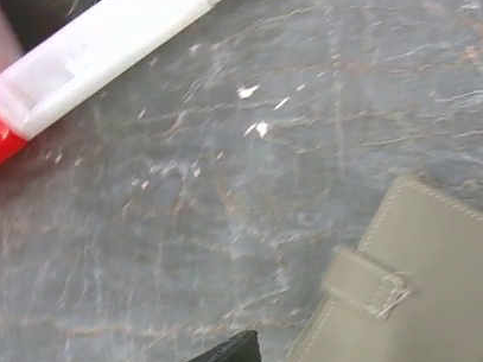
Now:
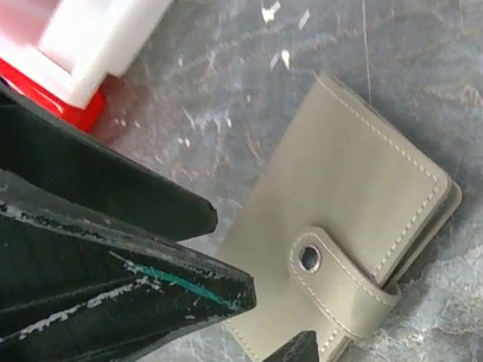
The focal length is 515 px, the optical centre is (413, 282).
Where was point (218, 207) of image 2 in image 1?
[180, 243]
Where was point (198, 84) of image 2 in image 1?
[161, 136]
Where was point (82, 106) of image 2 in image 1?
[31, 136]
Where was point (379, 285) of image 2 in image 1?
moved
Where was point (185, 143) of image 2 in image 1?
[142, 184]
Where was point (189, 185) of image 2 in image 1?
[143, 222]
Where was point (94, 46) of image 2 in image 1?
[66, 87]
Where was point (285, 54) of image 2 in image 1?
[261, 126]
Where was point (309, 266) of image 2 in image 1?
moved
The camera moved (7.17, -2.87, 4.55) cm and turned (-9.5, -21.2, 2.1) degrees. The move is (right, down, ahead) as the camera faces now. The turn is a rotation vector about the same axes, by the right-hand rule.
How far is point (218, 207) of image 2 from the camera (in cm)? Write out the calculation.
In image 1: (180, 243)
Lens distortion: small
Without the rotation = (180, 243) rotated by (9.5, 21.2, -2.1) degrees = (379, 167)
Shift in x = 379 - 218 = 161 px
Pixels from centre = 379 - 413 = -34 px
Depth = (focal length · move right - pixels from centre · move ahead) / shift = (515 · 7.17 - (-34) · 4.55) / 161 = (3692.55 - (-154.7)) / 161 = 3847.25 / 161 = 23.9 cm
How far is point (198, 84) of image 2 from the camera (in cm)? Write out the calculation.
In image 1: (161, 136)
Lens distortion: small
Without the rotation = (161, 136) rotated by (9.5, 21.2, -2.1) degrees = (355, 64)
Shift in x = 355 - 198 = 157 px
Pixels from centre = 355 - 413 = -58 px
Depth = (focal length · move right - pixels from centre · move ahead) / shift = (515 · 7.17 - (-58) · 4.55) / 157 = (3692.55 - (-263.9)) / 157 = 3956.45 / 157 = 25.2 cm
